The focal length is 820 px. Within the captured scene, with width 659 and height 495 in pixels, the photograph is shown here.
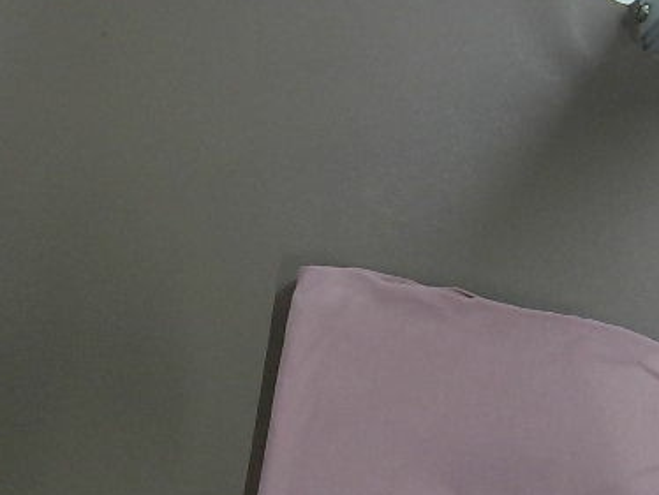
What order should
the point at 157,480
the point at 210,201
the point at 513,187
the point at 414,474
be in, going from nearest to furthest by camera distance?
the point at 157,480 → the point at 414,474 → the point at 210,201 → the point at 513,187

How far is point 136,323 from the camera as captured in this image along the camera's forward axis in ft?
0.917

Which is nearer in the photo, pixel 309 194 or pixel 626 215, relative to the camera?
pixel 309 194

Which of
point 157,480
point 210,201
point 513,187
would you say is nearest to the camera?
point 157,480

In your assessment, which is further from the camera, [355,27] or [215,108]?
[355,27]

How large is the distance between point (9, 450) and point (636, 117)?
313 millimetres

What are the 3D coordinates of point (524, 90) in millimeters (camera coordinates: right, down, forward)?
(90, -73, 383)

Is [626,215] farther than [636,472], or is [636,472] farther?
[626,215]

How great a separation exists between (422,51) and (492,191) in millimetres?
73

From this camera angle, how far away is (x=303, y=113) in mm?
339

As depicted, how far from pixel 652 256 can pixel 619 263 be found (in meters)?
0.019

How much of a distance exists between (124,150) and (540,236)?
0.175 meters

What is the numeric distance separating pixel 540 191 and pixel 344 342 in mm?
121

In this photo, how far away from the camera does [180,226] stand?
300mm

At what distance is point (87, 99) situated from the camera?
1.015ft

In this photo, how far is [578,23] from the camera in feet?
1.350

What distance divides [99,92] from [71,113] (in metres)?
0.015

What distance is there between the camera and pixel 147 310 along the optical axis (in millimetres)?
282

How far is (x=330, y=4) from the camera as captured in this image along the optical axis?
0.368m

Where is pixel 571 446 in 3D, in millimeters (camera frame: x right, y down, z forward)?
(91, 75, 312)

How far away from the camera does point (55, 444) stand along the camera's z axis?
0.836ft

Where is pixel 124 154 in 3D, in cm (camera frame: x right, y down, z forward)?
(-7.7, -3.5, 30.5)

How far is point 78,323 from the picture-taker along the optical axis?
0.896 ft
